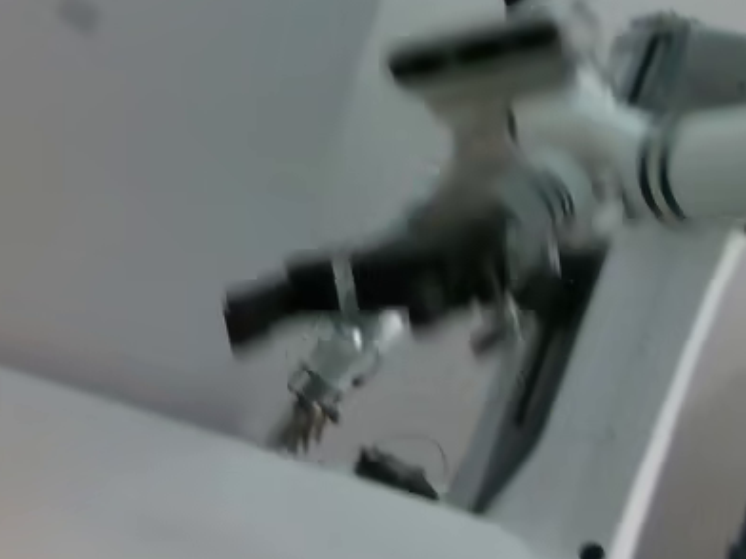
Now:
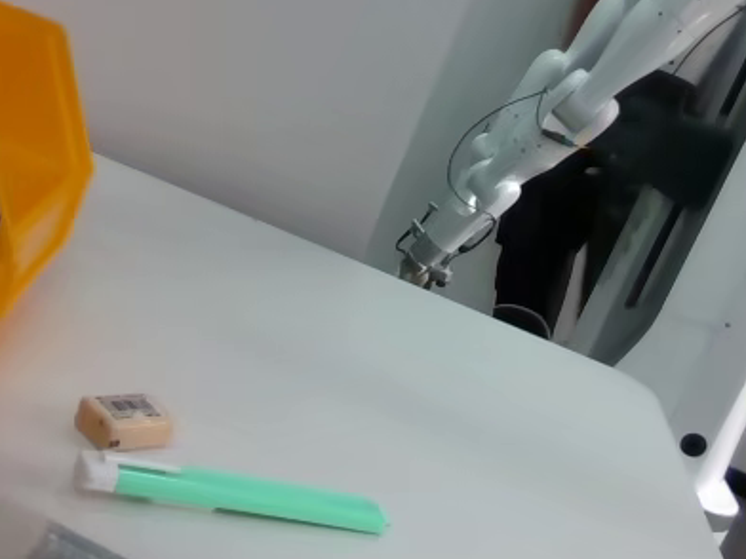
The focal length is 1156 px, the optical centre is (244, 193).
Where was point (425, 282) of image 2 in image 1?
[317, 422]
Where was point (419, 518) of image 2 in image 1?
out of view
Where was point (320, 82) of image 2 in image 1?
[182, 268]
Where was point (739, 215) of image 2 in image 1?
[607, 329]
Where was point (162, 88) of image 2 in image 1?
[30, 285]
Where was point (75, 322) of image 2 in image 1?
out of view
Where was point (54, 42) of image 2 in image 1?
out of view
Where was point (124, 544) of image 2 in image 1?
out of view
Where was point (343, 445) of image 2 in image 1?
out of view
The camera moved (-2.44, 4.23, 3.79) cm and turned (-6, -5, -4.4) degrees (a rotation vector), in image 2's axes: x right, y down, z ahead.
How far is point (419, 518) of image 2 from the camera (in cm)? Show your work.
Match in image 1: out of view, so can't triangulate
Estimated depth ≈ 46.9 cm
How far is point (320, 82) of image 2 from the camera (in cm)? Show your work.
Match in image 1: (182, 268)
Lens distortion: small
With the camera's turn undone = (182, 268) rotated by (6, 5, 4.4) degrees = (282, 146)
Shift in y = 146 - 82 = 64 px
Pixels from centre = 146 - 193 = -47 px
Depth = (focal length * move down - pixels from centre * move ahead) / shift = (1156 * 4.23 - (-47) * 3.79) / 64 = (4889.88 - (-178.13)) / 64 = 5068.01 / 64 = 79.2 cm
